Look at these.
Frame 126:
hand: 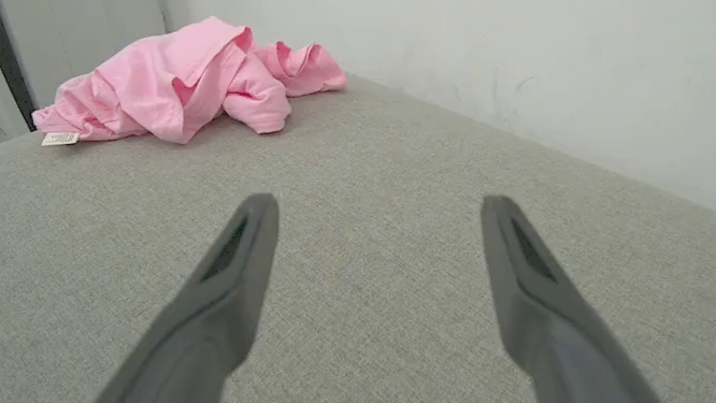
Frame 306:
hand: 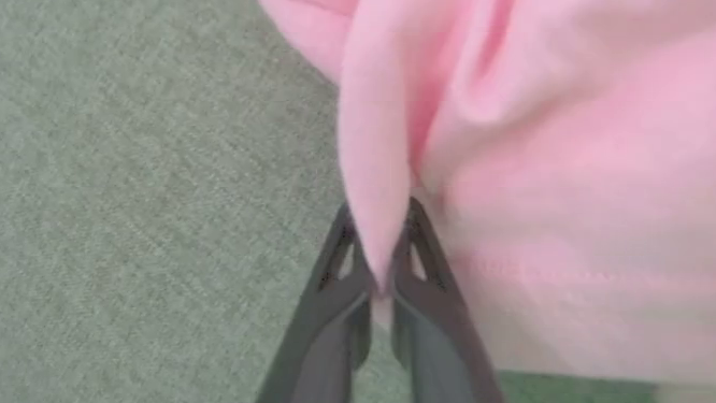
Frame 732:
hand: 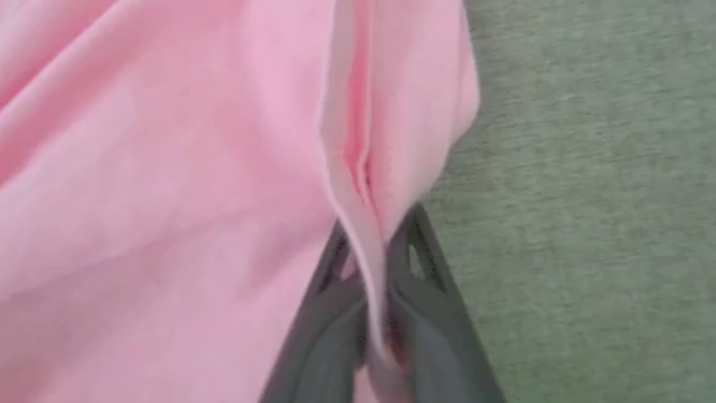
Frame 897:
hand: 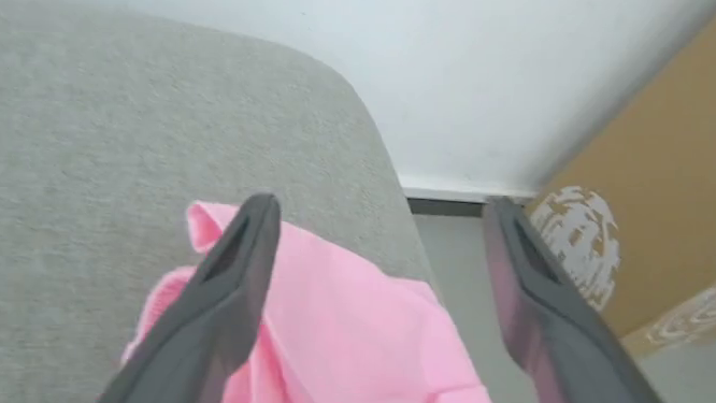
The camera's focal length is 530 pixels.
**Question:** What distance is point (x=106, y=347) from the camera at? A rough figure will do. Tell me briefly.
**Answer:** About 9 inches.

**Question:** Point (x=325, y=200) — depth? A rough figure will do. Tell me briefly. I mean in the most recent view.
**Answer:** Looks like 13 inches.

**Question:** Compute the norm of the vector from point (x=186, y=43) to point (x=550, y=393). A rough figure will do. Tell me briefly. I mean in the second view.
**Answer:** Just about 4 inches.

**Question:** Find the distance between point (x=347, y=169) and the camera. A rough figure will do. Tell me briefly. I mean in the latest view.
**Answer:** The camera is 15 inches from point (x=347, y=169).

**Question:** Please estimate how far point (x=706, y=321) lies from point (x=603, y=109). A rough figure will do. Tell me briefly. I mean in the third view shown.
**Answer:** Around 2 inches, point to point.

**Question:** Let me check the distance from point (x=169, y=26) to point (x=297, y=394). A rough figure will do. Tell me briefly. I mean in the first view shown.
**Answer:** Approximately 44 inches.

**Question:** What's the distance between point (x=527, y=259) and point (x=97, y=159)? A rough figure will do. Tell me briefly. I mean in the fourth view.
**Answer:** About 10 inches apart.

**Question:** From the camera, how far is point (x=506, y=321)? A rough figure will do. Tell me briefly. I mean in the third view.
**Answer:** I'd estimate 4 inches.

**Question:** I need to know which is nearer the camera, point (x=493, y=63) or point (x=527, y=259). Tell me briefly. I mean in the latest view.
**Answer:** Point (x=527, y=259) is nearer the lens.

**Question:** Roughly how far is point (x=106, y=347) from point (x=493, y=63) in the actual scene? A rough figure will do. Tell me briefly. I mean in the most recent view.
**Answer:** Estimated: 22 inches.

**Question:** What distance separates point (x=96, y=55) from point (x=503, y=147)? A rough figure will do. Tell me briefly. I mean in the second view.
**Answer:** Somewhere around 4 inches.

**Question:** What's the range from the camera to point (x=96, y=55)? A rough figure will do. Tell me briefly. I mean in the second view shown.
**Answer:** 5 inches or so.

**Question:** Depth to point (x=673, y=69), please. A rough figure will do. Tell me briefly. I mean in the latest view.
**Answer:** About 25 inches from the camera.

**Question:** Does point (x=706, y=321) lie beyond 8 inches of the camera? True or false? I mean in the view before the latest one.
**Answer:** false

